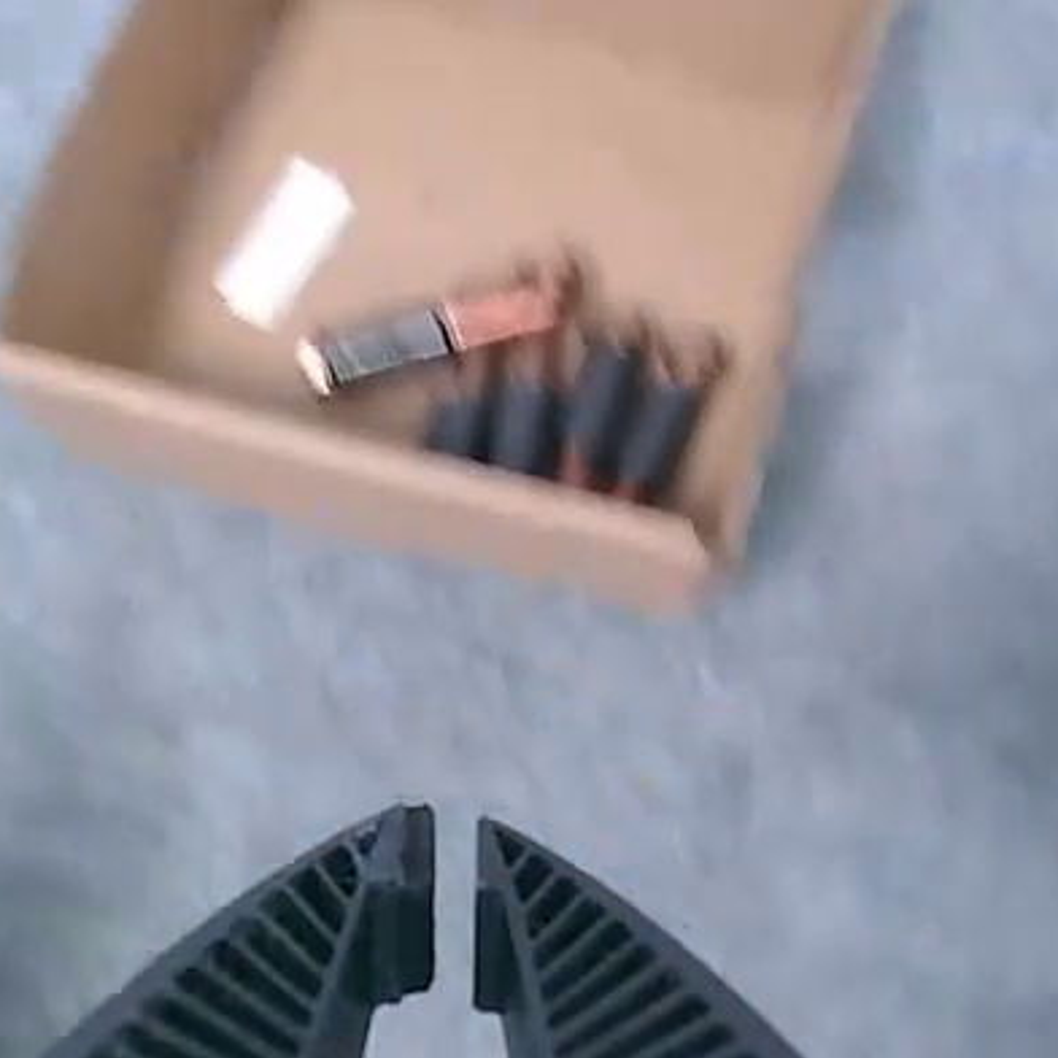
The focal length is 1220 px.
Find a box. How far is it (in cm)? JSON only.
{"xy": [662, 136], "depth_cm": 37.5}
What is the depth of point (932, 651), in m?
0.336
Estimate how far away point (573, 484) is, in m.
0.338
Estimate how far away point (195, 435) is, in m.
0.300
